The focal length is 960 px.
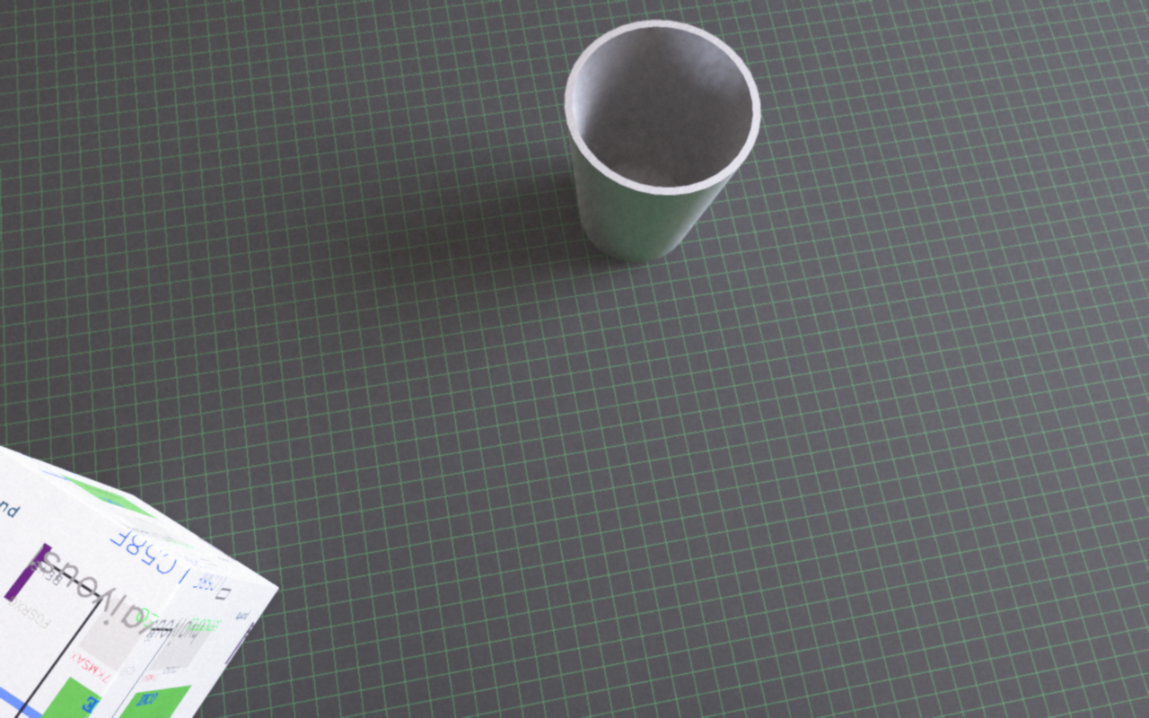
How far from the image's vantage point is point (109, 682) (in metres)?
0.291

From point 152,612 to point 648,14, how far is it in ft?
1.213

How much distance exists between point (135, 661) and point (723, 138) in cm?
29.7

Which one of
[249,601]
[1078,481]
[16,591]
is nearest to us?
[16,591]

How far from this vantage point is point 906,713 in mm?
410

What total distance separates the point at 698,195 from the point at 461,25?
0.632 feet

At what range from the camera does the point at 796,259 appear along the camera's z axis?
0.466 metres

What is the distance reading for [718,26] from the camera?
0.501 meters

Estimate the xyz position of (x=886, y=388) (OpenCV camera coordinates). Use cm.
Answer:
(14.6, 1.4, 45.1)

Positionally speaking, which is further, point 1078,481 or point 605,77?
point 1078,481

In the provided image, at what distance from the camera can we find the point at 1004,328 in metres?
0.462

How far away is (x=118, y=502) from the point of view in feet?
1.183

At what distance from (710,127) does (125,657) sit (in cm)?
30.3

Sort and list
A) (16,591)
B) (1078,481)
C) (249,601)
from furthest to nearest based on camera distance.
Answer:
(1078,481)
(249,601)
(16,591)

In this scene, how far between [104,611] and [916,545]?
0.327m

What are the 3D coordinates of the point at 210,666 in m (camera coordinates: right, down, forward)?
(-0.144, 0.121, 0.379)

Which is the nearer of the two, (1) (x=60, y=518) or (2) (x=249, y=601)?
(1) (x=60, y=518)

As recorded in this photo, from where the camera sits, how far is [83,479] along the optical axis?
1.190 ft

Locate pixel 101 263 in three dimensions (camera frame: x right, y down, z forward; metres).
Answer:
(-0.220, -0.044, 0.447)

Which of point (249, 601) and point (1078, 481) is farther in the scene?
point (1078, 481)

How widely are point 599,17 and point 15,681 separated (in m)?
0.390

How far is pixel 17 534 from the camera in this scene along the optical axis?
0.301 metres

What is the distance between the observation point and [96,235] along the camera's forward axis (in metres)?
0.450
